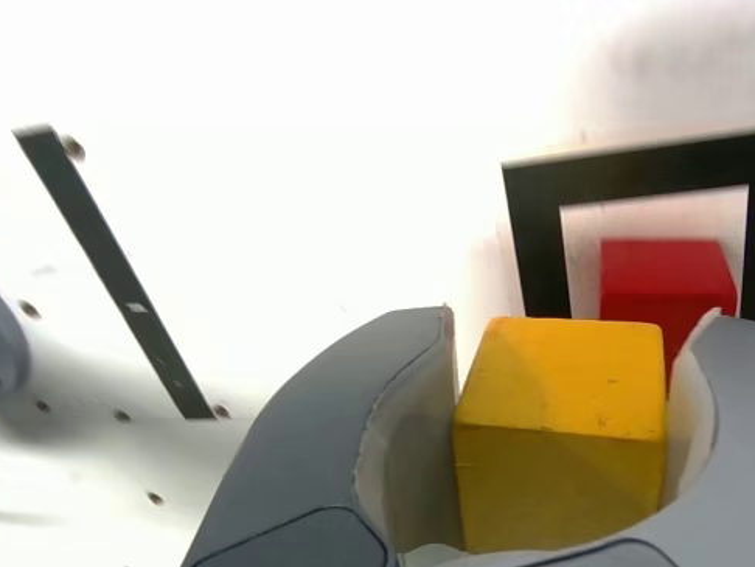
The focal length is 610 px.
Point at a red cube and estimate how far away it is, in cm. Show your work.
Position in the image: (656, 281)
Endpoints: (600, 306), (735, 306)
Apparent size = 735 − 600 = 135 px
Real size ≈ 3.9 cm
Distance from the camera = focal length × real size ÷ apparent size = 610 × 3.9 ÷ 135 = 17.6 cm
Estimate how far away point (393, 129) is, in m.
0.209
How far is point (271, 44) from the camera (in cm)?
20.0
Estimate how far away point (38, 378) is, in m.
0.326
